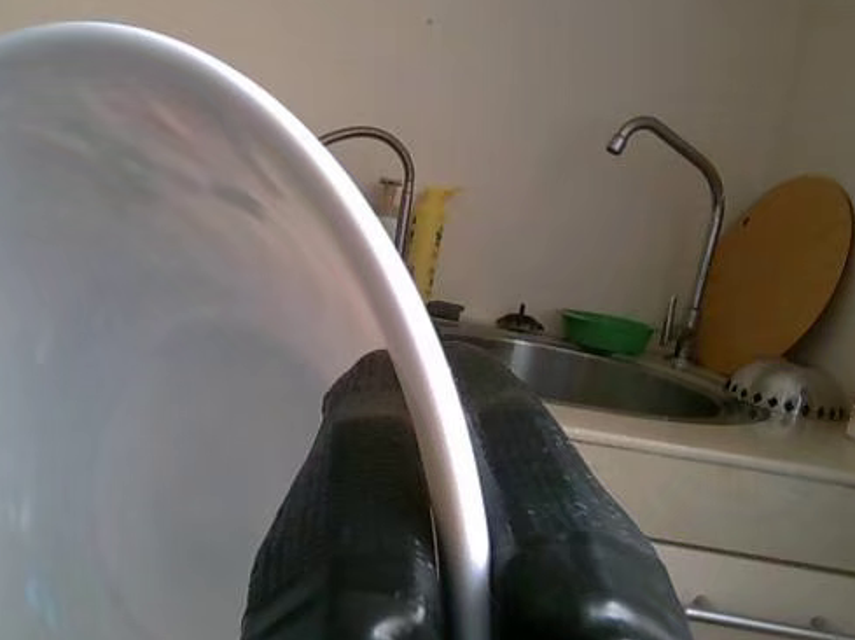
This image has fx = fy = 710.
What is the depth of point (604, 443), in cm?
55.6
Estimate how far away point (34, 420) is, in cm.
13.8
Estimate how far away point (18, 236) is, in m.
0.126
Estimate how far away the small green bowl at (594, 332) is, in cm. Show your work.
True size ≈ 12.5 cm
Edges: (561, 327), (650, 341)
Size in pixels = √((650 − 561)² + (341 − 327)²) = 90 px
Depth = focal length × true size ÷ size in pixels = 710 × 12.5 ÷ 90 = 98.6 cm
